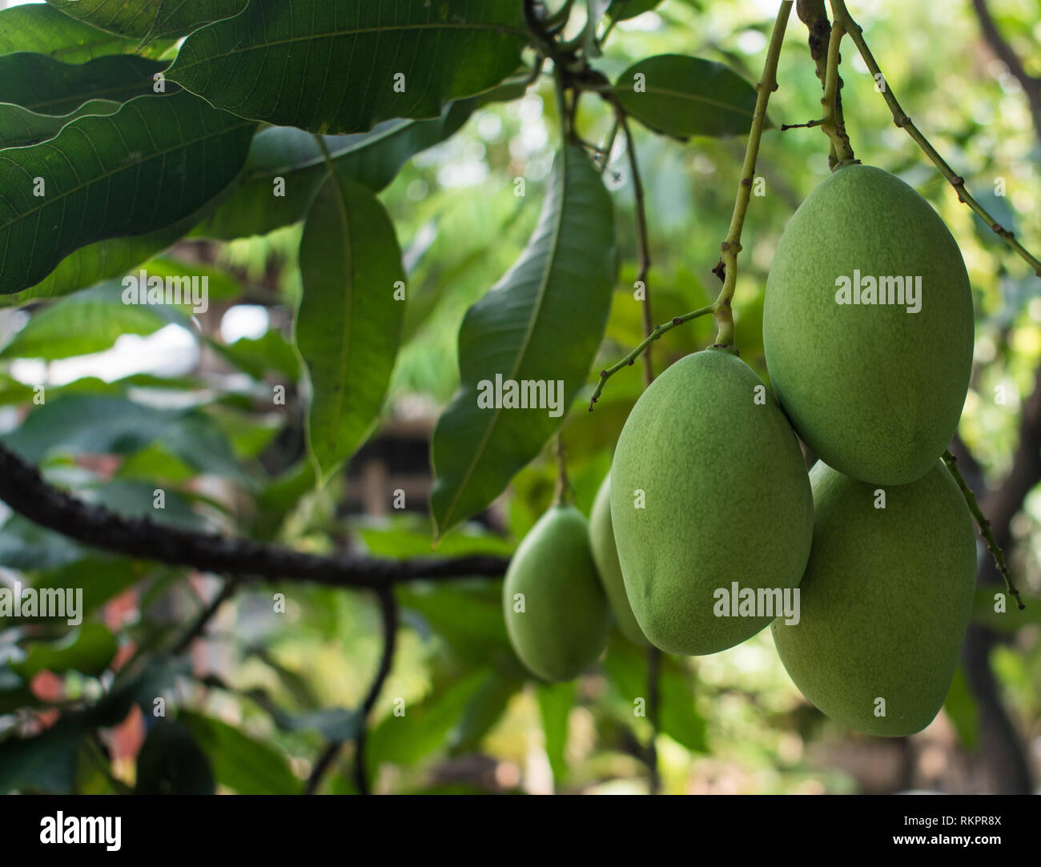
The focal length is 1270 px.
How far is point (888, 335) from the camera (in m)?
0.40
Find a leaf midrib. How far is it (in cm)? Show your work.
Pixel: (529, 333)
Edge pixels: (448, 523), (569, 152)
Size in the image = sqrt((569 - 448)^2 + (523 - 152)^2) = 390 px
Real size: about 17.5 cm
Depth = focal length * real size / size in the image = 1270 * 17.5 / 390 = 57.0 cm
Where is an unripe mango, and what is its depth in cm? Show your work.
Pixel: (878, 339)
Edge pixels: (854, 165), (882, 483)
Size in the image = sqrt((882 - 854)^2 + (483 - 165)^2) = 319 px
Real size: about 10.1 cm
Depth = focal length * real size / size in the image = 1270 * 10.1 / 319 = 40.2 cm
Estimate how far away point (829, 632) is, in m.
0.42
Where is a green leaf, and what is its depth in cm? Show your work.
Pixel: (527, 343)
Edge pixels: (443, 534), (599, 175)
Size in the image = sqrt((599 - 443)^2 + (534 - 175)^2) = 391 px
Real size: about 17.2 cm
Depth = focal length * real size / size in the image = 1270 * 17.2 / 391 = 55.9 cm
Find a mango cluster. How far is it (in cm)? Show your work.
Pixel: (753, 489)
Edge pixels: (683, 652), (946, 227)
Size in the image = sqrt((946 - 683)^2 + (652 - 227)^2) = 500 px
Real size: about 16.1 cm
Depth = focal length * real size / size in the image = 1270 * 16.1 / 500 = 40.9 cm
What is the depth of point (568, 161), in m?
0.57
